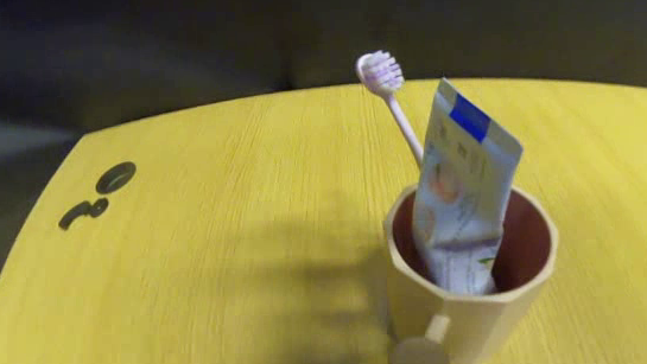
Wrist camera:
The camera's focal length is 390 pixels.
What distance is pixel [327, 159] from the camera at? Round it.
=> About 36 centimeters
i need the depth for pixel [262, 313]
Round it.
=> About 24 centimeters
is the camera less than 30 centimeters away from pixel [321, 113]
=> No
distance camera pixel [144, 298]
Round it.
=> About 27 centimeters
Work out how far pixel [278, 286] is from the camera's viewpoint. Round it.
=> About 26 centimeters
